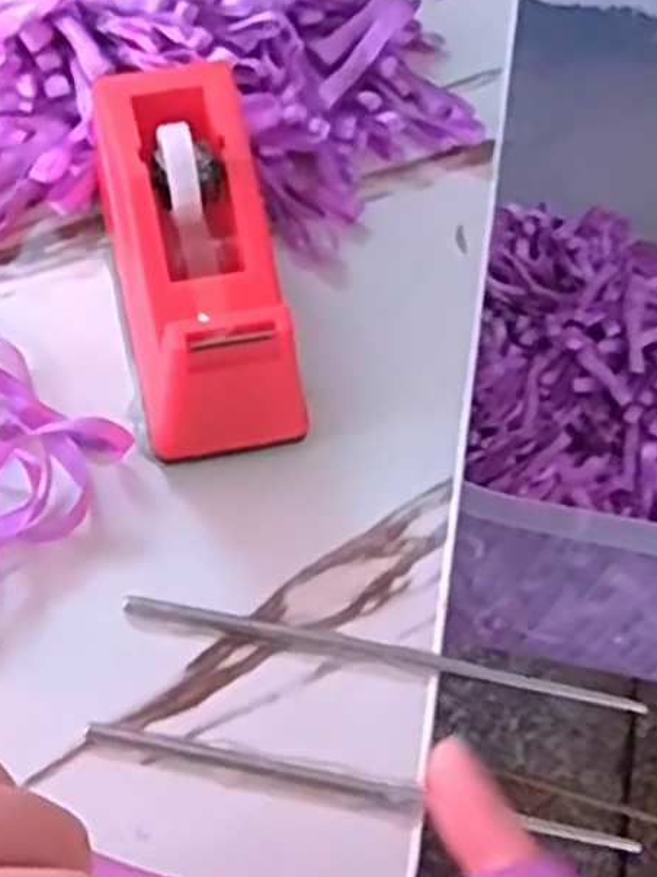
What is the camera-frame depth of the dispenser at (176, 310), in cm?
41.8
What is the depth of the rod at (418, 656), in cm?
38.8
